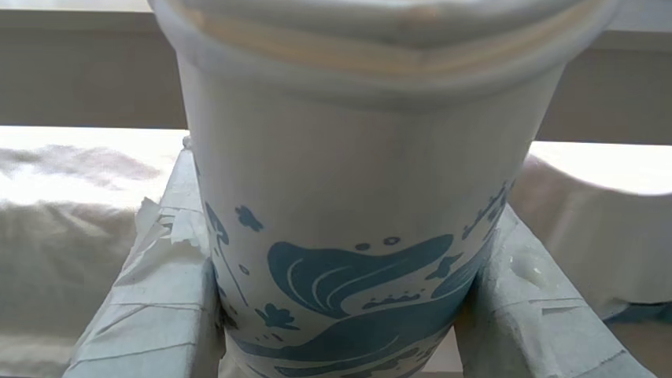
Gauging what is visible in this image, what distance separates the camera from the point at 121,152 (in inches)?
26.49

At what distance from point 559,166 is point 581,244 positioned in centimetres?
10.6

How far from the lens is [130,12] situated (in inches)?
13.40

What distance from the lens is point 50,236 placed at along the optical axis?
0.637 meters

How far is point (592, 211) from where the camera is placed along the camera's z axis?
2.156 ft

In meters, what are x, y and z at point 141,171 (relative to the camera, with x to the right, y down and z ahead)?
(-0.262, -0.023, 0.668)

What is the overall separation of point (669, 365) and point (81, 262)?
0.820 metres

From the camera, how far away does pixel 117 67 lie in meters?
0.370

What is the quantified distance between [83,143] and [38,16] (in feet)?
1.202

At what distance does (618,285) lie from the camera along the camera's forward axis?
71.9 centimetres

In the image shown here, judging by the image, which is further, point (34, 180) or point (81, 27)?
point (34, 180)

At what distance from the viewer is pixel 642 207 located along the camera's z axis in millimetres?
654

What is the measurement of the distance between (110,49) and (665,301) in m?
0.773

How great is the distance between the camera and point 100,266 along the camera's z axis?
2.134 ft

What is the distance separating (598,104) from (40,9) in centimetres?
42.0

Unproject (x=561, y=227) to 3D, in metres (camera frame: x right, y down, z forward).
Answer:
(0.283, 0.049, 0.674)

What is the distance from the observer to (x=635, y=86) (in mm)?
410

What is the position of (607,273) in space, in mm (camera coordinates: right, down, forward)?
(355, 111, 704)

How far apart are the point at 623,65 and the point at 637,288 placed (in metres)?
0.445
